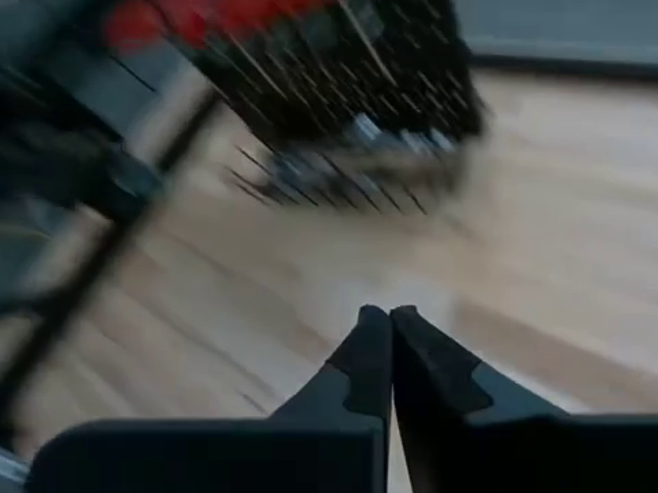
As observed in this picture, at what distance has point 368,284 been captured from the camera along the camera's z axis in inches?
18.73

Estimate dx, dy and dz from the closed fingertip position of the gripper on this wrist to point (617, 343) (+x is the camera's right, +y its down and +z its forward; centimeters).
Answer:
(21.7, 5.9, 23.5)

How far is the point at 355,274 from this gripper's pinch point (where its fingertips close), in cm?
38.1

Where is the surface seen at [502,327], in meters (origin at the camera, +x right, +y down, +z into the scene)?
(0.156, 0.073, 0.391)

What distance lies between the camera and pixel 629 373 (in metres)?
0.331

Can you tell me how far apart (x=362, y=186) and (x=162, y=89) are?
553 mm

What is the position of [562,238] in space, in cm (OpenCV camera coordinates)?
(21.6, -0.7, 39.9)

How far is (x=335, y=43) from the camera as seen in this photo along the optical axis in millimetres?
391

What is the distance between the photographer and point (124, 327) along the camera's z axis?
0.629 metres

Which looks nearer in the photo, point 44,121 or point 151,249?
point 44,121

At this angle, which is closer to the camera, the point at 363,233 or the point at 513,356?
the point at 513,356

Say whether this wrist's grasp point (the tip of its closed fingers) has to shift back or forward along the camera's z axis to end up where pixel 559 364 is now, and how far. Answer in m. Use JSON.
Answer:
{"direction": "forward", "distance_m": 0.248}

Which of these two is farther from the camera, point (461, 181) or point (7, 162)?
point (461, 181)

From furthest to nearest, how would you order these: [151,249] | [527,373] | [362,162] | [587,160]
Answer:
[151,249] > [362,162] > [587,160] > [527,373]

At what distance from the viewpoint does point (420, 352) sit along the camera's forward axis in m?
0.077

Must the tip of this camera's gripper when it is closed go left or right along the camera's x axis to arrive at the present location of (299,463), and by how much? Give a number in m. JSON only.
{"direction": "left", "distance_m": 0.018}

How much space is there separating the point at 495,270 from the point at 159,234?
0.498 meters

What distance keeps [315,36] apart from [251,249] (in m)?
0.283

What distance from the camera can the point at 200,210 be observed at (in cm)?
66.4

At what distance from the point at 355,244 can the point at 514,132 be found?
21.3 cm

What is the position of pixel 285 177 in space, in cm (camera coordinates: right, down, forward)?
(-5.3, -8.7, 56.0)

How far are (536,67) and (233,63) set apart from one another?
337 mm

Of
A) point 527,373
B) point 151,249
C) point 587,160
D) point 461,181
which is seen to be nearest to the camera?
point 527,373

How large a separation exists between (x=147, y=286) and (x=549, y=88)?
0.580 metres

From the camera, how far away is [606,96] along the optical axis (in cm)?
43.9

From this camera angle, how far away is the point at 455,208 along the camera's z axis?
1.525 feet

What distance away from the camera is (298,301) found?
1.666ft
